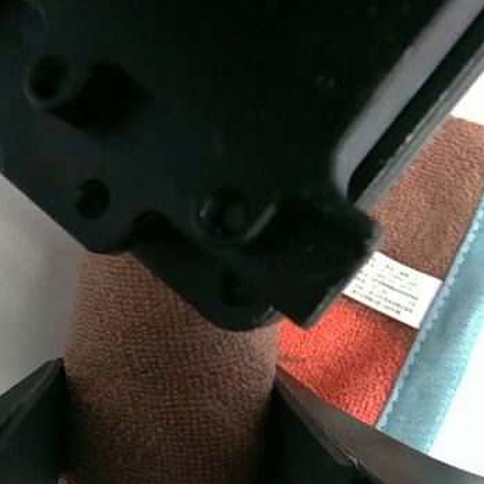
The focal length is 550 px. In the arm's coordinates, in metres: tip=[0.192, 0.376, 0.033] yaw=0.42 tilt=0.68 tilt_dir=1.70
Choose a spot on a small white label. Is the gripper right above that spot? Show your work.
Small white label: pixel (388, 286)
Going straight down, the gripper lands at: (160, 374)
Error right in the image ≈ 0.061 m
Error up in the image ≈ 0.023 m
Image right, in the arm's axes = (cos(yaw), sin(yaw)) = (cos(0.42), sin(0.42)) = (0.913, 0.408)
Image up, in the arm's axes = (-sin(yaw), cos(yaw)) = (-0.408, 0.913)
Move = error right × image right + error up × image up = 0.061 × (0.913, 0.408) + 0.023 × (-0.408, 0.913) = (0.046, 0.046) m
New position = tip + move = (0.192, 0.376) + (0.046, 0.046) = (0.238, 0.422) m
Length of the move = √(0.046² + 0.046²) = 0.065 m
Lined up (within 0.02 m)? 0.065 ≥ 0.02, so no
